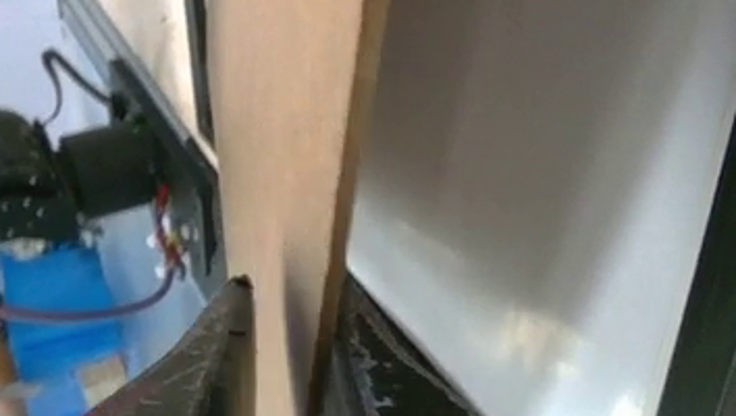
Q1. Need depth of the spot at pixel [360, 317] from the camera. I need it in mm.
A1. 122

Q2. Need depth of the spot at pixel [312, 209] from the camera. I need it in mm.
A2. 119

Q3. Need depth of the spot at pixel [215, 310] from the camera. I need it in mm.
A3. 124

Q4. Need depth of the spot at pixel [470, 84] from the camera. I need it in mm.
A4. 267

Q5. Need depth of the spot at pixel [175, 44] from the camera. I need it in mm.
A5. 541

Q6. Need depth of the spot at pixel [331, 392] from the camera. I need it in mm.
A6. 120

